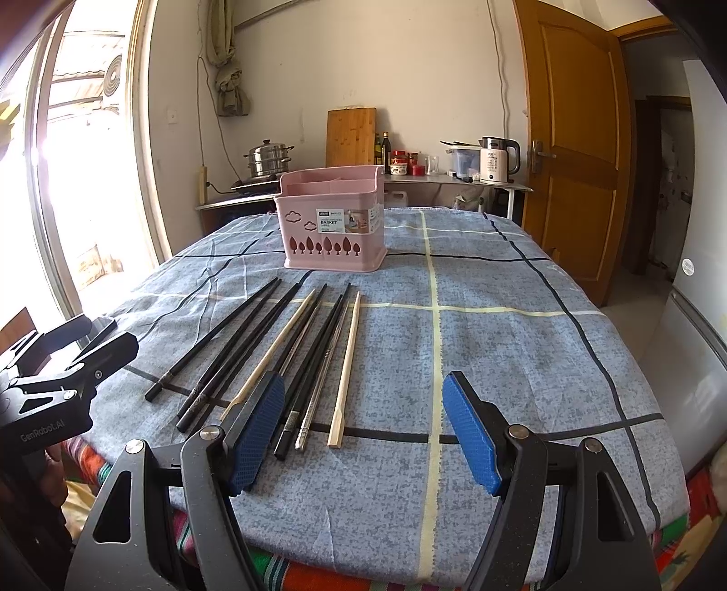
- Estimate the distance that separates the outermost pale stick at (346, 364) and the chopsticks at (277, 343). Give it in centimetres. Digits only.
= 7.1
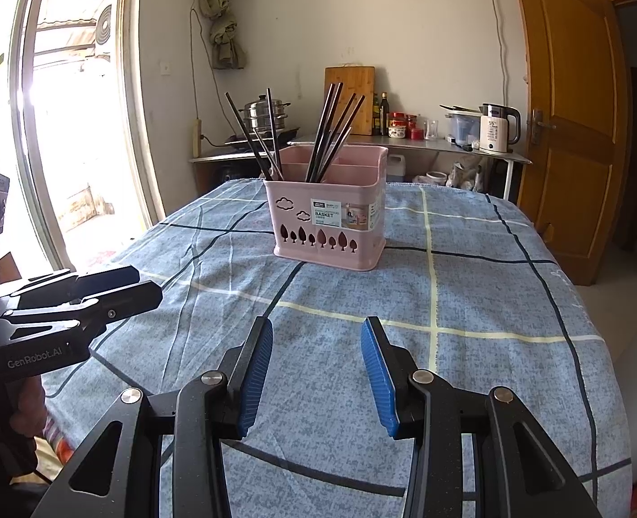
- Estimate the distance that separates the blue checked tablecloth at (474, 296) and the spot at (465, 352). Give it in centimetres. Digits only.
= 8.5
